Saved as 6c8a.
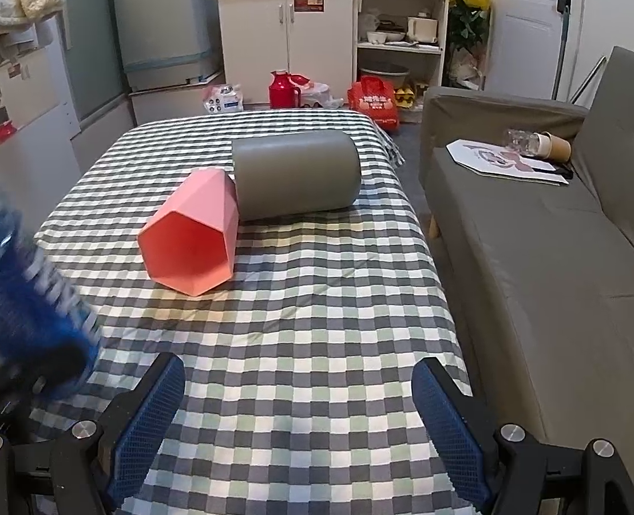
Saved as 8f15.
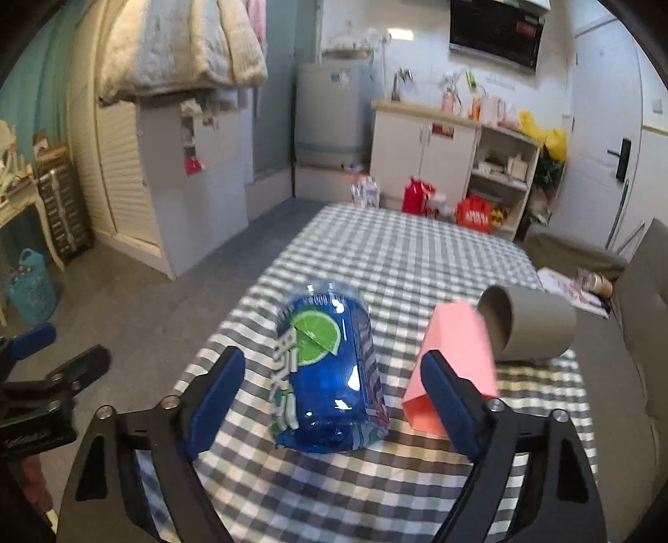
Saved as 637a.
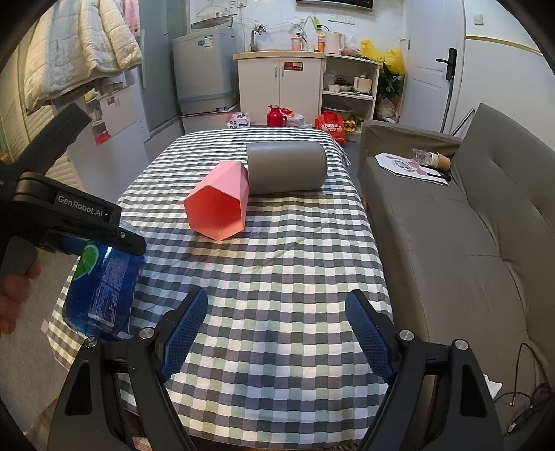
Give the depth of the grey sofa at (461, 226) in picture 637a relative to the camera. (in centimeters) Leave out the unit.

55.0

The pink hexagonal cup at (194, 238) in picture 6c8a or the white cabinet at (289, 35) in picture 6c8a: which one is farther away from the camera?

white cabinet

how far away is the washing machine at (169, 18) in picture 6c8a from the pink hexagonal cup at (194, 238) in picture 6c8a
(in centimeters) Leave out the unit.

184.6

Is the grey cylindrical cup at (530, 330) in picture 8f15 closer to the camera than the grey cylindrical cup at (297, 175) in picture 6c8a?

Yes

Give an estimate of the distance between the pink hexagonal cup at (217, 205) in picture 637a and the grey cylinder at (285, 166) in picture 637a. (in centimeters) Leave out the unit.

10.0

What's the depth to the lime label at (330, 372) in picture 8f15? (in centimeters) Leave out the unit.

13.0

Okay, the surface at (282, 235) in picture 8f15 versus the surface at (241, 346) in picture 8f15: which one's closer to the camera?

surface at (241, 346) in picture 8f15

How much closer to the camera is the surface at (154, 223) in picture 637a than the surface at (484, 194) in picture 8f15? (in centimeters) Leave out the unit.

135.3

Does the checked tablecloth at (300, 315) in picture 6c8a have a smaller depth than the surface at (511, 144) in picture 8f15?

Yes

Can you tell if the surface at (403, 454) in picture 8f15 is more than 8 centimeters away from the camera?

Yes

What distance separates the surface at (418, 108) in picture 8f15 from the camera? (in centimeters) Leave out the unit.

137.6

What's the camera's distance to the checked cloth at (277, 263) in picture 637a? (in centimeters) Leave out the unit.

21.2

